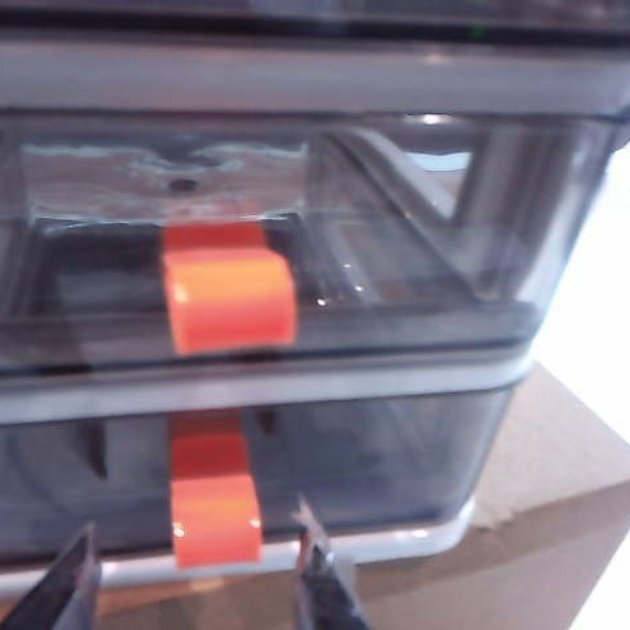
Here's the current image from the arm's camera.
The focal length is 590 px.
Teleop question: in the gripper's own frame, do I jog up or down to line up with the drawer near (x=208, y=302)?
Up.
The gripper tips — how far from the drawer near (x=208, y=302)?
0.043 m.
